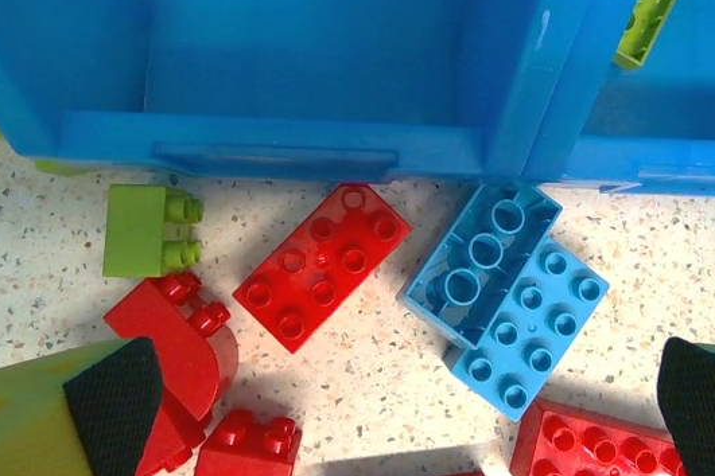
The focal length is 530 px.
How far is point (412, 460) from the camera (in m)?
0.20
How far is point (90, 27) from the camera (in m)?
0.17
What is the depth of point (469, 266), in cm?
19.3
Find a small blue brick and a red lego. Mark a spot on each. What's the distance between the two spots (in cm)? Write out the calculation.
Small blue brick: pixel (556, 292), depth ≈ 19.9 cm
Red lego: pixel (350, 234), depth ≈ 19.5 cm
Difference across the image ≈ 8.1 cm
Depth difference = 19.9 - 19.5 = 0.4 cm
Straight-line distance = √(difference across the image² + depth difference²) = √(8.1² + 0.4²) = 8.1 cm
